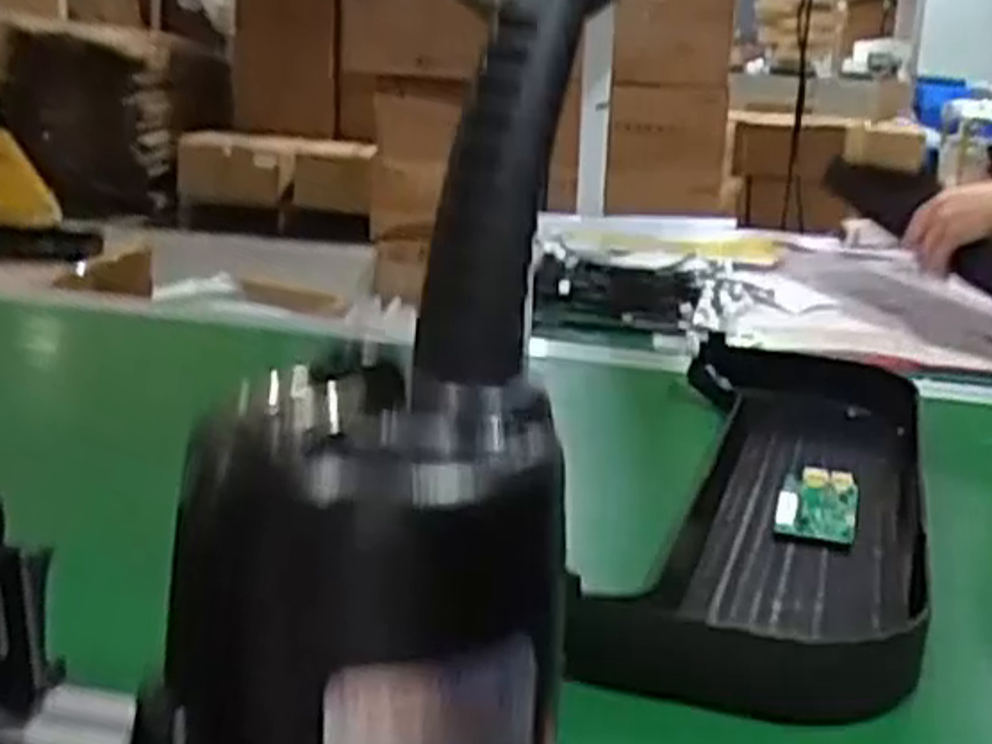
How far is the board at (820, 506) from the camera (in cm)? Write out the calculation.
Edges: (774, 506), (858, 506)
Actual span ≈ 5.5 cm
Span in pixels = 858 − 774 = 84 px
Focal length ≈ 1150 px
Depth = focal length × actual span ÷ span in pixels = 1150 × 5.5 ÷ 84 = 75.3 cm
